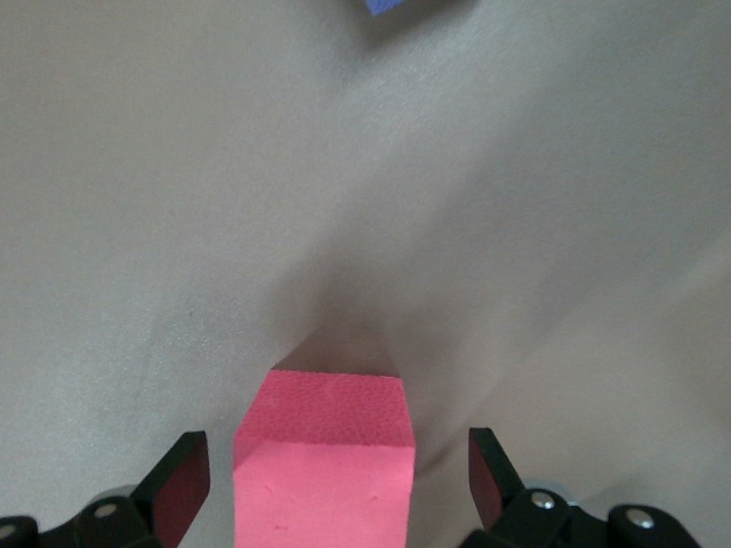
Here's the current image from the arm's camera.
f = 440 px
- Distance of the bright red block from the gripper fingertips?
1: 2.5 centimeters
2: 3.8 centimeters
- 1
